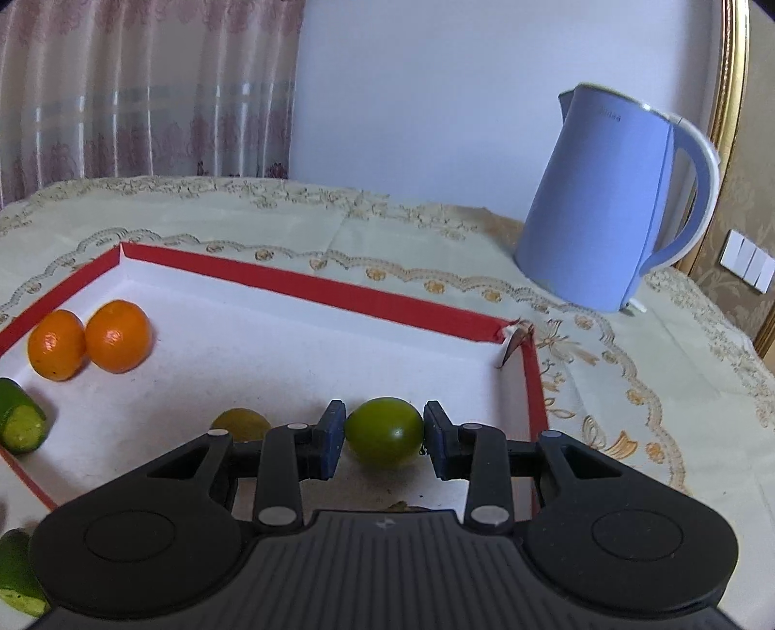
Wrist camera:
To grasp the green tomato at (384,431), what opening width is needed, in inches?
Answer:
1.2 in
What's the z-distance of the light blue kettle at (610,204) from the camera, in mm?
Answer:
It's about 293 mm away.
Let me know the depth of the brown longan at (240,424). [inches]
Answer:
About 5.6 in.
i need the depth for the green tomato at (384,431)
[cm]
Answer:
It's 12.9 cm away.
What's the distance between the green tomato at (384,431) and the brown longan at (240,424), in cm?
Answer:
Roughly 6.3 cm in a straight line.
